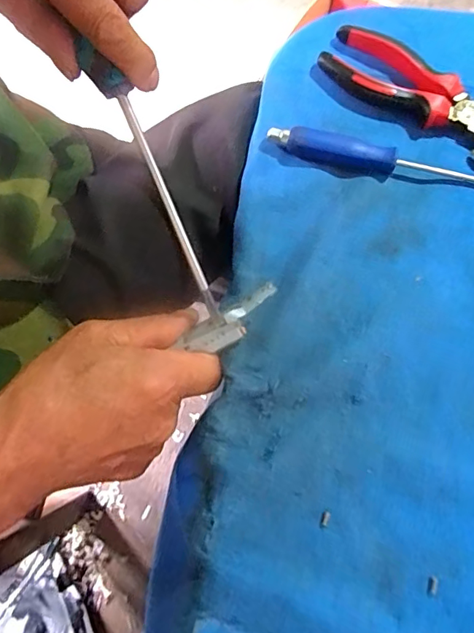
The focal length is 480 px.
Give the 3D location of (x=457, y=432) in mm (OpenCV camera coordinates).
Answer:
(126, 60, 307)

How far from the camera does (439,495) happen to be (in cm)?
29.9

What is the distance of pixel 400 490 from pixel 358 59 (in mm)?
302

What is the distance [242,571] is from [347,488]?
0.069m

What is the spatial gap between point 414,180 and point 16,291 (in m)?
0.292

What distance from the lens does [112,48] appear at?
0.198 meters

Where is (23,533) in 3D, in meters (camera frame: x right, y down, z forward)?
(-0.273, 0.257, 0.685)

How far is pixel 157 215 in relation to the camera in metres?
0.366

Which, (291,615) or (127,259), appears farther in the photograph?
(127,259)

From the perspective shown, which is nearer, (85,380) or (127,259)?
(85,380)

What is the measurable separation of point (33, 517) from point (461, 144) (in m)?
0.674

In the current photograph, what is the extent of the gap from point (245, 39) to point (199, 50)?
14.2cm

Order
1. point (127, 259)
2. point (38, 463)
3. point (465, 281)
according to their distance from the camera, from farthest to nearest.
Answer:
point (127, 259) > point (465, 281) > point (38, 463)

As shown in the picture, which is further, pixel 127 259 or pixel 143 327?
pixel 127 259

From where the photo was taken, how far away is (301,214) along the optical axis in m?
0.327

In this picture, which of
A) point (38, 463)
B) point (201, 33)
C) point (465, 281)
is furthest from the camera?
point (201, 33)

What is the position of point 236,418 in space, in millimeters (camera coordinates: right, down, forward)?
(-1, 53, 305)

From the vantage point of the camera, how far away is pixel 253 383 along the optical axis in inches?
11.85

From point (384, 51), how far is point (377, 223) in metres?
0.144

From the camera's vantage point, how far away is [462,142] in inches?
13.10

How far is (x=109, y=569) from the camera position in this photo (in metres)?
0.897

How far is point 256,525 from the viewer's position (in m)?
0.294

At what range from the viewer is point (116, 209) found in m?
0.368
